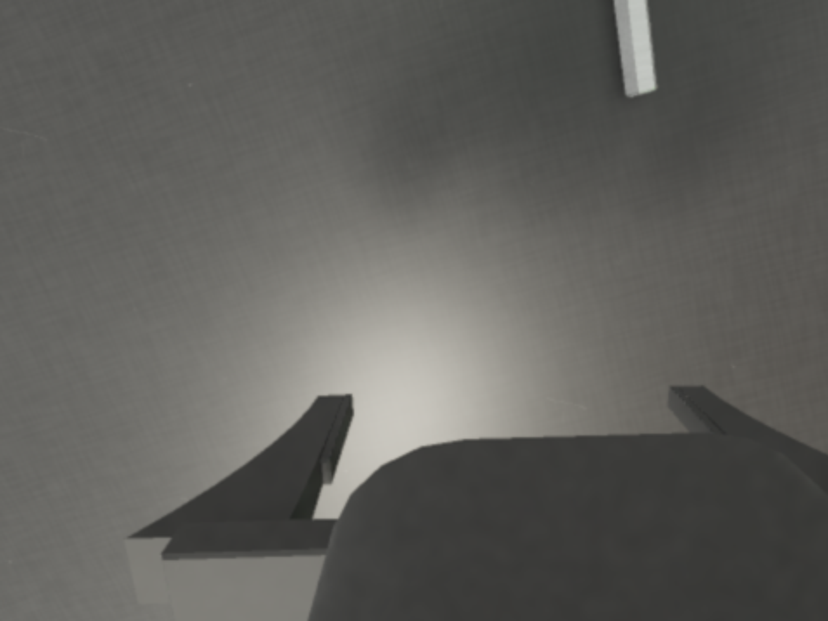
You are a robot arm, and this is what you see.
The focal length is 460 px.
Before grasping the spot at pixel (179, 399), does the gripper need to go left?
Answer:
yes
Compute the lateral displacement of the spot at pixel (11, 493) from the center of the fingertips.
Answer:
0.194 meters to the left to line up with the spot at pixel (11, 493).
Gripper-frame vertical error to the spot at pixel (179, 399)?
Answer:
About 0.038 meters down.
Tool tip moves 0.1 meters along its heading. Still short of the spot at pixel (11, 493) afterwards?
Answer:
no
